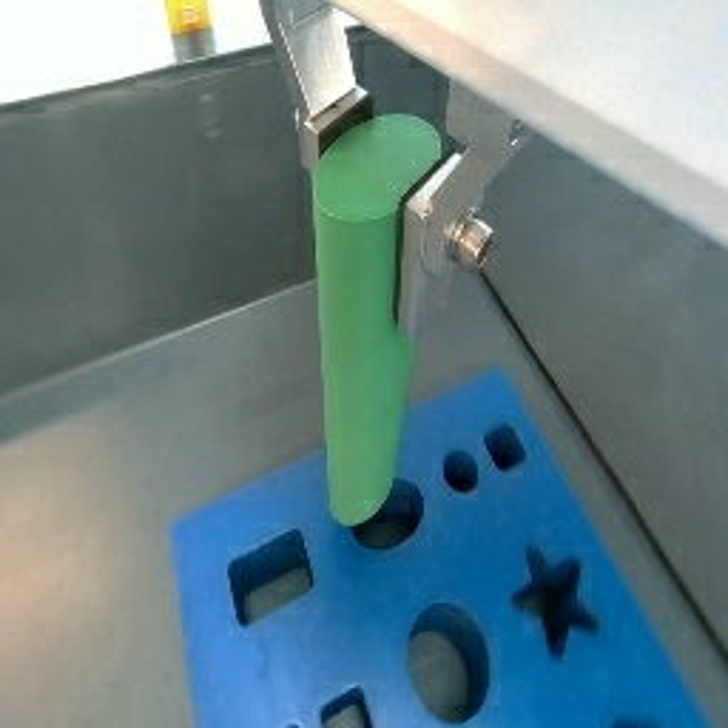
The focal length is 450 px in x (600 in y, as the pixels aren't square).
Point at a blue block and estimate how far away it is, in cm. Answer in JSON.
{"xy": [342, 644], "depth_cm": 22.9}
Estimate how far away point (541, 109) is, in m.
0.073
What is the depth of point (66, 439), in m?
0.334
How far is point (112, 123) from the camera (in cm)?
29.8
